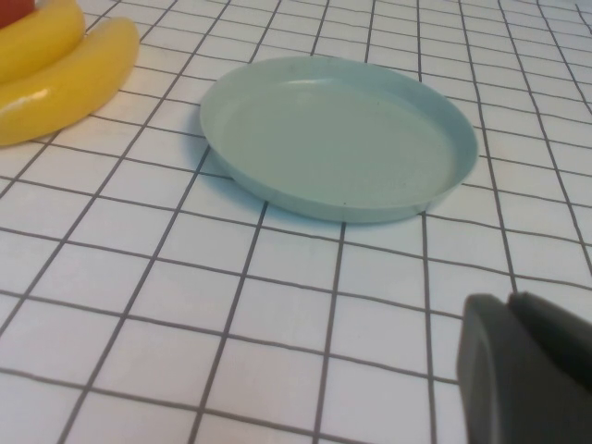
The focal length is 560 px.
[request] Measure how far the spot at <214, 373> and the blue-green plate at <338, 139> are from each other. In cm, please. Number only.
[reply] 21.2
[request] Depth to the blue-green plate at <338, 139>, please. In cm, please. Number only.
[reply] 40.7
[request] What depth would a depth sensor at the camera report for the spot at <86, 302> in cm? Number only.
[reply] 28.3
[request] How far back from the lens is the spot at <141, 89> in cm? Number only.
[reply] 43.9
